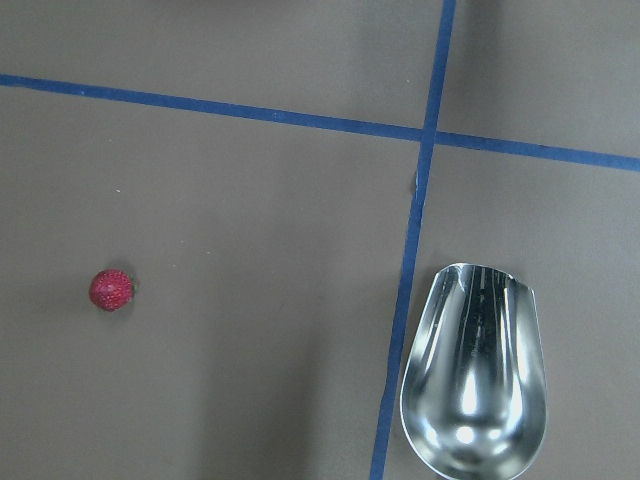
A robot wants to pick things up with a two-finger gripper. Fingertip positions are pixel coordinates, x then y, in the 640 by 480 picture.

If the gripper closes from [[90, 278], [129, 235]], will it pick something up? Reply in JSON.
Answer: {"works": false, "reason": "slips"}

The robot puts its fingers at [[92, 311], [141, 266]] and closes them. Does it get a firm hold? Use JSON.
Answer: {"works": true}

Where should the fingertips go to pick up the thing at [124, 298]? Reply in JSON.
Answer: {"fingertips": [[114, 256], [119, 324]]}

